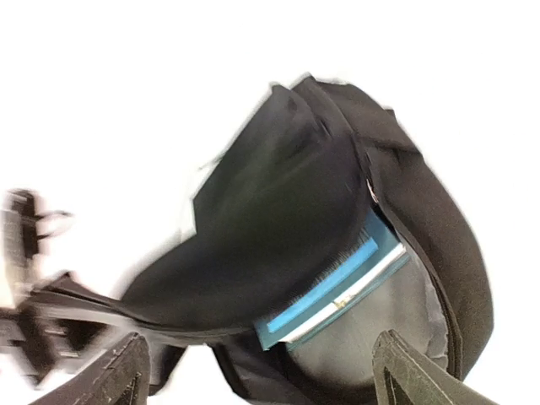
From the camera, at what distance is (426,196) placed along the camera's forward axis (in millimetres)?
260

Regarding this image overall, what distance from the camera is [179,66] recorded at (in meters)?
0.583

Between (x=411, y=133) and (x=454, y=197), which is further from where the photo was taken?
(x=411, y=133)

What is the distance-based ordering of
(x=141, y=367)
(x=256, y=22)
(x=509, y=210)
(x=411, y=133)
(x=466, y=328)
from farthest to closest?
(x=256, y=22) → (x=411, y=133) → (x=509, y=210) → (x=466, y=328) → (x=141, y=367)

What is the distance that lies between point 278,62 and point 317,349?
0.526m

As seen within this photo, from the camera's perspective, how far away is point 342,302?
0.879 ft

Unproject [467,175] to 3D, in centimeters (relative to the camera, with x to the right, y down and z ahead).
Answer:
(23.0, -3.1, 27.4)

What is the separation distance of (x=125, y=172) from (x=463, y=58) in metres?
0.819

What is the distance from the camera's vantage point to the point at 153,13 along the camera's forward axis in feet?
1.524

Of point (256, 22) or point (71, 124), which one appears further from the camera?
point (71, 124)

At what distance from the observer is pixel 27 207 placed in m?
0.158

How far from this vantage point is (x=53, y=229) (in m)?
0.194

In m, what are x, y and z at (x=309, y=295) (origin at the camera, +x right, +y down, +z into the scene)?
(0.045, 0.091, 0.274)

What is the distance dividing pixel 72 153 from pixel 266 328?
2.264 feet

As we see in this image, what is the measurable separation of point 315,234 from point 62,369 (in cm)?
24.7

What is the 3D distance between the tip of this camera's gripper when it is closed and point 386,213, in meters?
0.198

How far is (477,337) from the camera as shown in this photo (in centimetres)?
18.6

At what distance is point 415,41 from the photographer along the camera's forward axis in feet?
1.358

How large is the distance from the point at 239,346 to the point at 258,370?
0.035 meters

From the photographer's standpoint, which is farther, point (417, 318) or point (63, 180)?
point (63, 180)

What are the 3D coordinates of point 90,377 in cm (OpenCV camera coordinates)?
(-4.8, 4.8, 6.1)

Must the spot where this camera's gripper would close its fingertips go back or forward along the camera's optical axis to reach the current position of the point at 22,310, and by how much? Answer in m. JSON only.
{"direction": "forward", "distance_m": 0.052}

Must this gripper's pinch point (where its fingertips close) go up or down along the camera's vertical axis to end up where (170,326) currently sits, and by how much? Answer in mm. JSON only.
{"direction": "down", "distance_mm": 40}

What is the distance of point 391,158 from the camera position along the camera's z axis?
0.284 metres

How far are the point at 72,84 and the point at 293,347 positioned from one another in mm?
816

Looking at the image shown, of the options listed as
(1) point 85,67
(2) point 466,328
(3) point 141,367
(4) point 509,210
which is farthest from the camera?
(1) point 85,67

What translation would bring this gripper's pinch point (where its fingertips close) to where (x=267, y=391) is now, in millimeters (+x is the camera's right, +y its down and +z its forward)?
(2, 144, 164)
